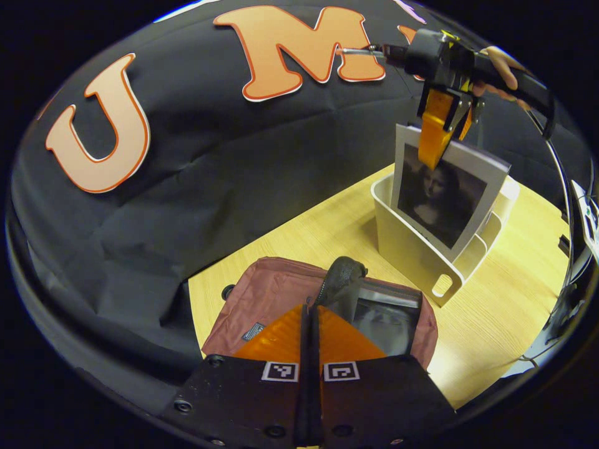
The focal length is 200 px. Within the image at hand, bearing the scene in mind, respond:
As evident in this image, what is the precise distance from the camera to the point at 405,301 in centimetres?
29.1

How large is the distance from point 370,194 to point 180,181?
0.53m

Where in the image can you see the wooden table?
(503,299)

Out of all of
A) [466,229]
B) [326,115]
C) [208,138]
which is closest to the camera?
[466,229]

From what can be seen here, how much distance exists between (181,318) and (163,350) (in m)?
0.14

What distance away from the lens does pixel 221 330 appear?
1.004ft

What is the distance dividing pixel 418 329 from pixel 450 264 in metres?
0.14

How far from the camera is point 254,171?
1.420ft

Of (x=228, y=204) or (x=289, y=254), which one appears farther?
(x=289, y=254)

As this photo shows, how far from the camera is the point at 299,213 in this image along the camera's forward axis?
61.2 centimetres

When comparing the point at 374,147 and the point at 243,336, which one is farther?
the point at 374,147

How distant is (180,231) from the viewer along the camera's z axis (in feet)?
1.45

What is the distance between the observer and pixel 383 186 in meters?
0.36

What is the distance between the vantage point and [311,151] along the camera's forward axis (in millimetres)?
458

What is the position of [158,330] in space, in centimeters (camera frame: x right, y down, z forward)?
(-41.1, 34.5, 38.7)

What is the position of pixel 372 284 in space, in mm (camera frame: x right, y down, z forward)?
(133, 124, 332)

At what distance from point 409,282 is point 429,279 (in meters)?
0.08

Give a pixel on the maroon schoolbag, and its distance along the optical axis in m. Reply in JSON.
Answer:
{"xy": [272, 293], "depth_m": 0.359}

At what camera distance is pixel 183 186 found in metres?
0.37

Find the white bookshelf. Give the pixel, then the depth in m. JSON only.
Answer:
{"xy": [404, 249], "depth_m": 0.335}
